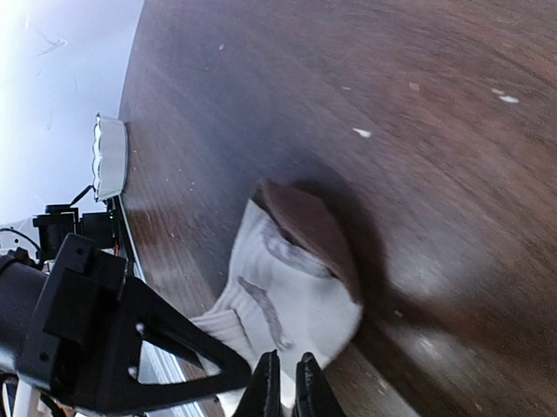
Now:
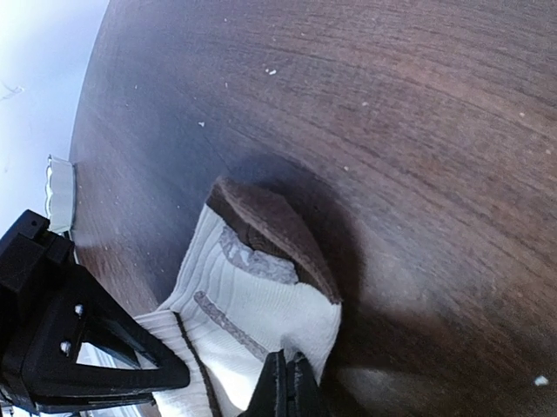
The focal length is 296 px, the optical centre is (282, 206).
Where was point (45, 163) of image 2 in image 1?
[92, 121]
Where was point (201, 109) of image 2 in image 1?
[360, 106]
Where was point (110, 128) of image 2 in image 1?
[178, 92]
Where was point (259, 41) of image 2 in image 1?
[477, 34]
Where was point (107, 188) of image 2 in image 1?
[175, 166]
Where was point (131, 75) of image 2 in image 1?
[210, 29]
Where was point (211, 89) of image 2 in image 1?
[381, 81]
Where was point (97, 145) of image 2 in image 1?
[158, 109]
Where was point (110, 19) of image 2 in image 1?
out of view
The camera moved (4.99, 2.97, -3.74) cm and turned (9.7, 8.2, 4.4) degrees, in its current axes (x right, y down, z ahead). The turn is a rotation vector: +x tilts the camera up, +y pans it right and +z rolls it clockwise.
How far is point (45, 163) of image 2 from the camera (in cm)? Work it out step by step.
In image 1: (92, 121)
Lens distortion: too large to triangulate
Depth by eye ~ 48.5 cm
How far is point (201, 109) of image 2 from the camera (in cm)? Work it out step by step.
In image 1: (360, 106)
Lens distortion: too large to triangulate
Depth by eye ~ 13.6 cm
